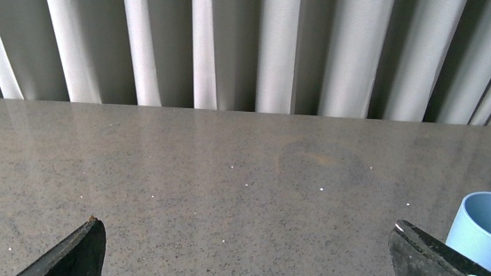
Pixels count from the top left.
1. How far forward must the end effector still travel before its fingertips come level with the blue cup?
The forward offset of the blue cup from the gripper's fingertips along the approach axis is 0.156 m.
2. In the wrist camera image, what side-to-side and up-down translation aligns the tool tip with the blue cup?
The planar move that aligns the end effector with the blue cup is 0.222 m right and 0.149 m down.
